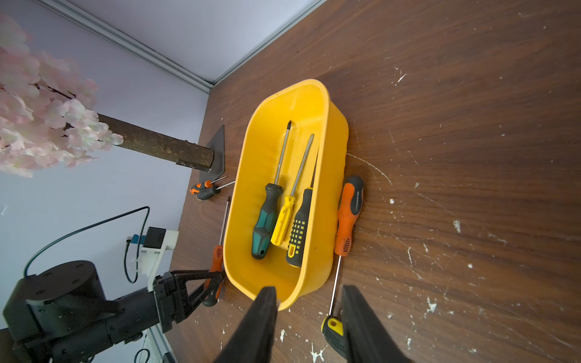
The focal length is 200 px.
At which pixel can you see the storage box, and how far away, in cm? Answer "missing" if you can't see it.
[338, 132], 24 cm
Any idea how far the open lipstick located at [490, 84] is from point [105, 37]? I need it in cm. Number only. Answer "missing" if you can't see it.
missing
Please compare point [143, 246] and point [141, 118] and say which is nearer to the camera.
point [143, 246]
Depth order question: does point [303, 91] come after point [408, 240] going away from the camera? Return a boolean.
true
